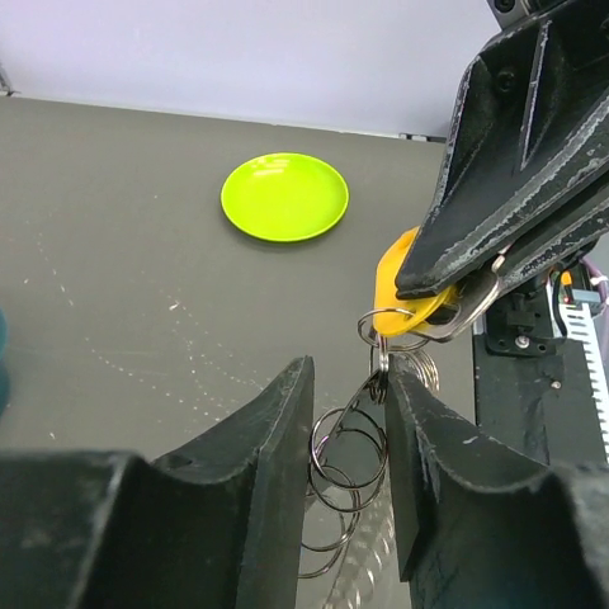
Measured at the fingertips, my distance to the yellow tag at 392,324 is 0.037 m.
